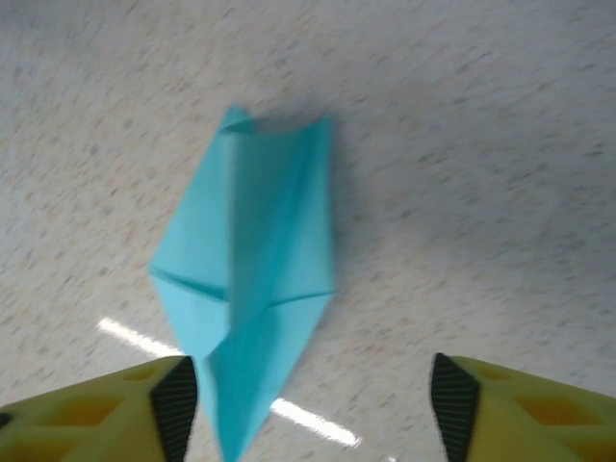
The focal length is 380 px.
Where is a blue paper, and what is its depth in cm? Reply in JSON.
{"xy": [243, 265], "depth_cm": 18.3}
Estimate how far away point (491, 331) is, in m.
0.20
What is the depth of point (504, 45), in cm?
20.1
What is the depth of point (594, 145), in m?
0.20
